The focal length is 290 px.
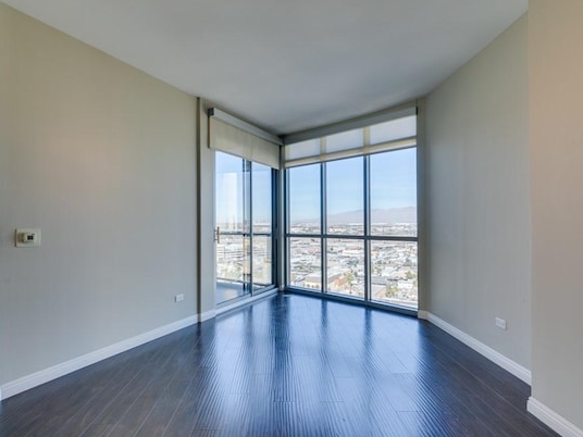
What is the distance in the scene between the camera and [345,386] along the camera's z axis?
226 centimetres

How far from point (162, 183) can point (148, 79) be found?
1134 millimetres

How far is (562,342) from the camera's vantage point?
1.80 metres

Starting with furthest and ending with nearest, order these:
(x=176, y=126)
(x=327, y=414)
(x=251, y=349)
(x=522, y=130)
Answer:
(x=176, y=126)
(x=251, y=349)
(x=522, y=130)
(x=327, y=414)

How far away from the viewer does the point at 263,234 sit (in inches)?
206

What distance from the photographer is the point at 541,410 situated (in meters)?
1.94

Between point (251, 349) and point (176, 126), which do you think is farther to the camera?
point (176, 126)

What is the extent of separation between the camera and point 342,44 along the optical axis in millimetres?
2611

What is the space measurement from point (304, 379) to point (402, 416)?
75 centimetres

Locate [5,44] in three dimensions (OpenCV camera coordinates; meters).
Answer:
(-2.12, -1.29, 2.05)

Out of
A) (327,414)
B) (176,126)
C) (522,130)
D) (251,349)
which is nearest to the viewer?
(327,414)

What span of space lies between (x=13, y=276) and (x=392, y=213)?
421 cm

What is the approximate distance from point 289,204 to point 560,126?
400 cm

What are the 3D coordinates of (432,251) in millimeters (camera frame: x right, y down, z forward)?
(1797, 428, 3823)

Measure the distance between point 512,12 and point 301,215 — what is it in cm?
369

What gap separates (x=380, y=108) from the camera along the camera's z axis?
416 centimetres

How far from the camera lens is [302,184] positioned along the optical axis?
17.5 ft

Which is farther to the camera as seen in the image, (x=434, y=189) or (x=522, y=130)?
(x=434, y=189)

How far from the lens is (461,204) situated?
3235mm

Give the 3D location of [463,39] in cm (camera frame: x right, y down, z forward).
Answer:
(151, -158, 264)

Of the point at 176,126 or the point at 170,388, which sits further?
the point at 176,126

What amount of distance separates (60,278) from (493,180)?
3.91m

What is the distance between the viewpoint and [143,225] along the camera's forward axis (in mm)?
3053
